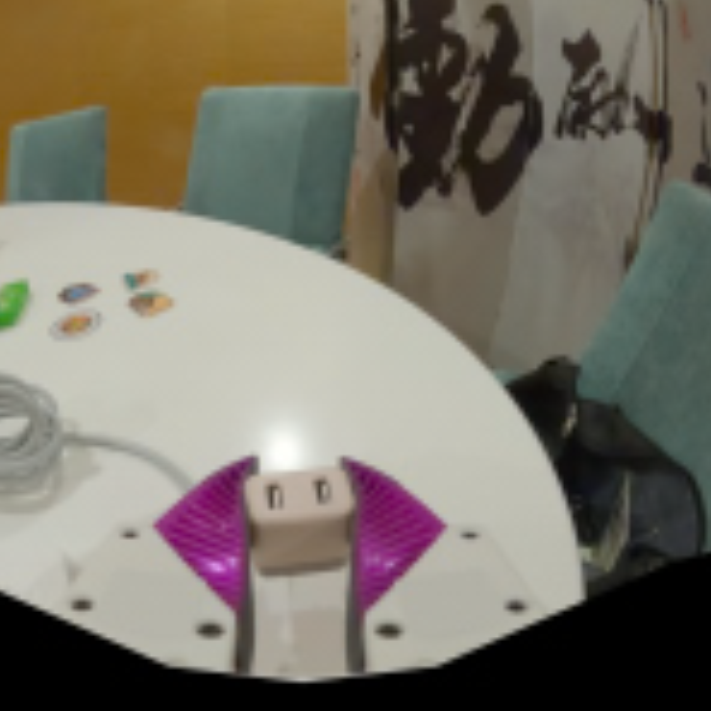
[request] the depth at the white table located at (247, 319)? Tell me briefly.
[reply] Looks like 0.390 metres.
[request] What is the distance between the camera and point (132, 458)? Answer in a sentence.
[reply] The depth is 0.241 metres.
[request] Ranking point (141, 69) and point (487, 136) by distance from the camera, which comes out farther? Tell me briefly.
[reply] Probably point (141, 69).
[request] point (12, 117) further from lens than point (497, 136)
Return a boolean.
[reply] True
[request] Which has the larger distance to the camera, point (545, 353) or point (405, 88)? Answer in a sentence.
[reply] The more distant is point (545, 353).
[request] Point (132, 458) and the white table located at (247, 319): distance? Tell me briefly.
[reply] 0.187 metres
